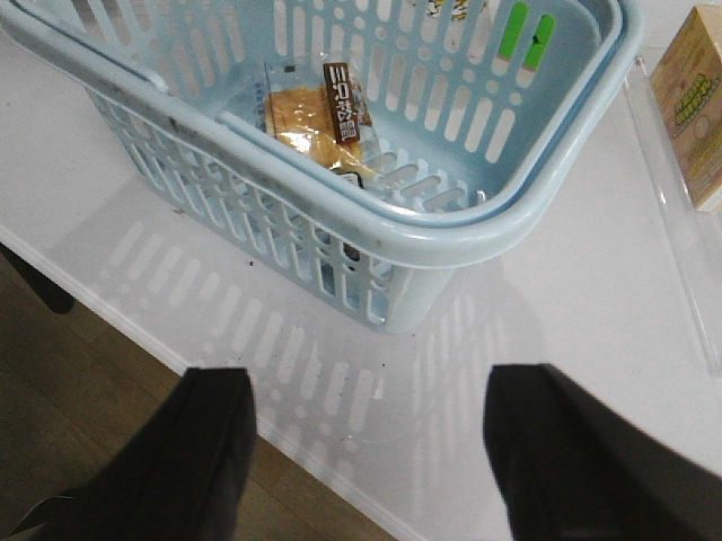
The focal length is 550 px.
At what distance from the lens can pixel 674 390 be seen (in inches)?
15.37

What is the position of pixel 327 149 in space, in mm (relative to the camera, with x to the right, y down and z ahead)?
(-22, -81, 418)

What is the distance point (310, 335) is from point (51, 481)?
985 mm

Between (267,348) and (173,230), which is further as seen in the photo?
(173,230)

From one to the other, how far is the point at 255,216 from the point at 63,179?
0.685ft

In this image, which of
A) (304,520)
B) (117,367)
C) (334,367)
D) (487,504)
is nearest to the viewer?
(487,504)

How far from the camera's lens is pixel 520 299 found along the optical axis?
1.378 feet

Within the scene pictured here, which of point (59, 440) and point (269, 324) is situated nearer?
point (269, 324)

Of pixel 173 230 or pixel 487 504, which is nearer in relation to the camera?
pixel 487 504

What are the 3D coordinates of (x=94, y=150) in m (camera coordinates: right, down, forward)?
(-0.220, -0.090, 0.469)

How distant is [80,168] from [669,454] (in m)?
0.478

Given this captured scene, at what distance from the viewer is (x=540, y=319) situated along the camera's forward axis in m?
0.412

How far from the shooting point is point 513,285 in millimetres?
426

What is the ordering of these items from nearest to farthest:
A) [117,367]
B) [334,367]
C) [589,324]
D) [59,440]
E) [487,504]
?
[487,504] → [334,367] → [589,324] → [59,440] → [117,367]

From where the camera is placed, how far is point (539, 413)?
0.094 meters

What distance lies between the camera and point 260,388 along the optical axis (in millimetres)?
376

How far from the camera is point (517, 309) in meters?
0.415

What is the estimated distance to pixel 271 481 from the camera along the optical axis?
109.5 centimetres

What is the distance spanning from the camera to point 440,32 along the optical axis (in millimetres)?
389

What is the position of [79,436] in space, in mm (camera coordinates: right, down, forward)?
(-569, 368, 1149)

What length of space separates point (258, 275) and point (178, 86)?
0.166m

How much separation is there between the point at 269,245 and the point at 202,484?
0.300 m

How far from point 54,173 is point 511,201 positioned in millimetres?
384
